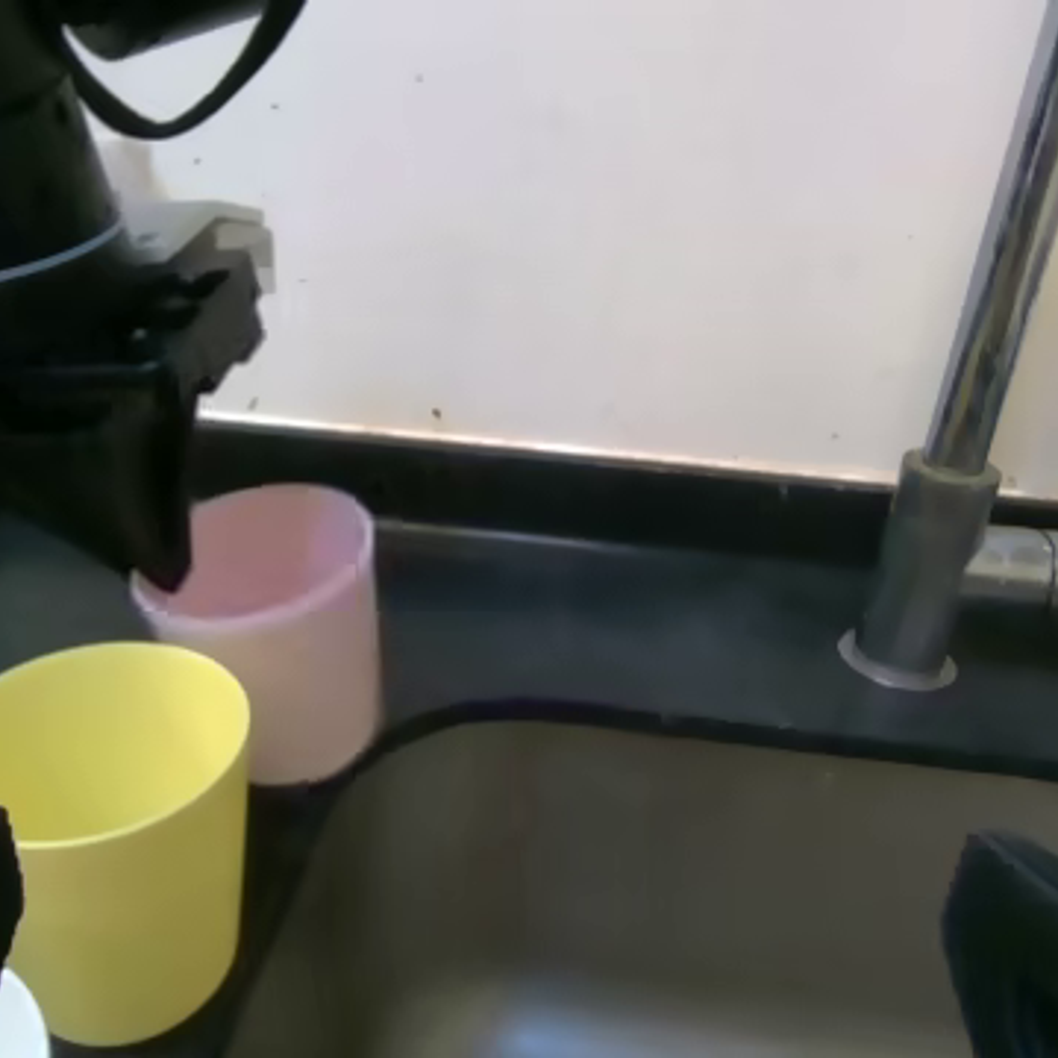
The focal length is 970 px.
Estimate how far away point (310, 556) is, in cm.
33.6
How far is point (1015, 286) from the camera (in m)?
0.34
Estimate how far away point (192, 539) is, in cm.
28.8
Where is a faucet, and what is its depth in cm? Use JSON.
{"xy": [950, 559], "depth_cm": 37.5}
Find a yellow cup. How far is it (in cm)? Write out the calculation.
Position in the image: (95, 739)
Edge pixels: (37, 658), (212, 991)
Size in pixels = sqrt((212 - 37)^2 + (991 - 658)^2) = 376 px
Real size: about 9.8 cm
Depth = focal length * real size / size in pixels = 970 * 9.8 / 376 = 25.3 cm
